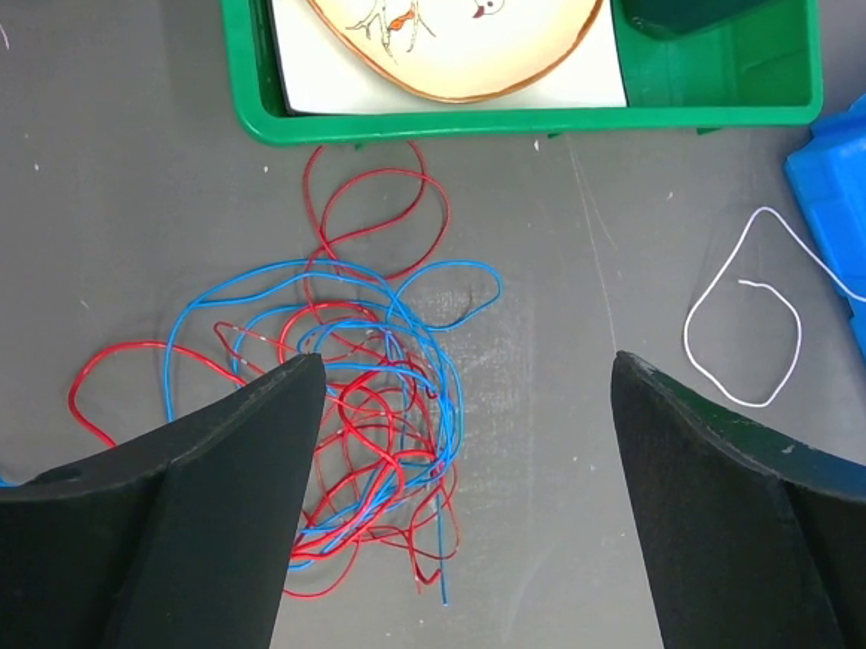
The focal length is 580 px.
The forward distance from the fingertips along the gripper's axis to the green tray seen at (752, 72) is 31.3 centimetres.
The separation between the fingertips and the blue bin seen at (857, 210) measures 39.6 centimetres.
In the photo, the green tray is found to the right of the gripper.
